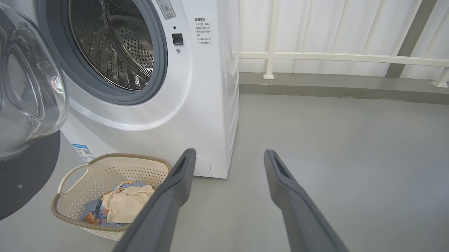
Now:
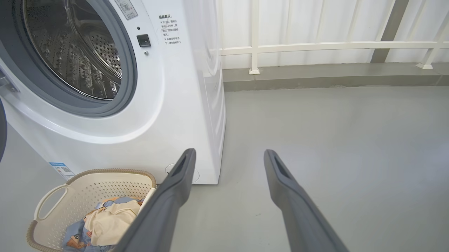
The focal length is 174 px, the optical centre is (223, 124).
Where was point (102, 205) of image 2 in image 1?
[120, 187]
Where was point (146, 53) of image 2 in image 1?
[178, 50]
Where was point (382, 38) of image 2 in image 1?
[398, 53]
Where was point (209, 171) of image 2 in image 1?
[221, 165]
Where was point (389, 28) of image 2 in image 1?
[406, 43]
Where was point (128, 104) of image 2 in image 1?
[154, 95]
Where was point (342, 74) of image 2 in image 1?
[355, 86]
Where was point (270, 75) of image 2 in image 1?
[283, 80]
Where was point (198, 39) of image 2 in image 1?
[225, 42]
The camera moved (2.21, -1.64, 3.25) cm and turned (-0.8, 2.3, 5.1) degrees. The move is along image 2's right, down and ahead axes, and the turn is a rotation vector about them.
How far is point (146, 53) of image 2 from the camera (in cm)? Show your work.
In image 1: (178, 50)
Lens distortion: small
Corrected for the turn = (178, 50) rotated by (0.8, -2.3, -5.1) degrees = (164, 51)
Parallax in x = 164 - 146 = 18 px
Pixels from centre = 164 - 223 = -59 px
Depth = (focal length × move right - pixels from centre × move ahead) / parallax = (174 × 2.21 - (-59) × 3.25) / 18 = (384.54 - (-191.75)) / 18 = 576.29 / 18 = 32.0 cm
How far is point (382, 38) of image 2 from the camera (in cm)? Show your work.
In image 1: (398, 53)
Lens distortion: too large to triangulate
Depth by eye ≈ 99.6 cm
